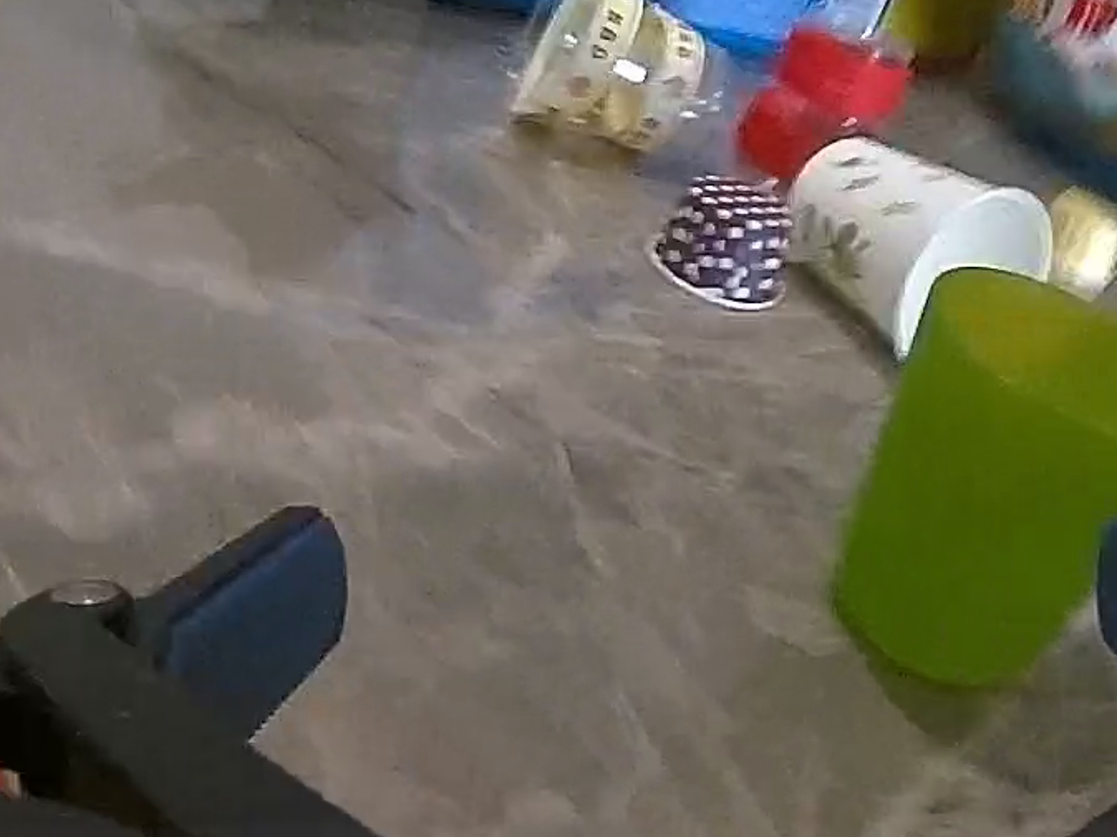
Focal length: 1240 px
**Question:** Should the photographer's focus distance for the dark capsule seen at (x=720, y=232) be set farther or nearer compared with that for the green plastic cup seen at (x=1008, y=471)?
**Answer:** farther

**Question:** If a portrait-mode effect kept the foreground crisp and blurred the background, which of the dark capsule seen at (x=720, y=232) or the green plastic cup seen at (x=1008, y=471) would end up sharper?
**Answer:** the green plastic cup

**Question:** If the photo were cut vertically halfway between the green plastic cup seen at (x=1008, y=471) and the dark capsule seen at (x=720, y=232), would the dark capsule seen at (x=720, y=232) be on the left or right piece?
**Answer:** left

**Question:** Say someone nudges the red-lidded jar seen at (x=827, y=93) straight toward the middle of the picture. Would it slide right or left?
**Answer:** left

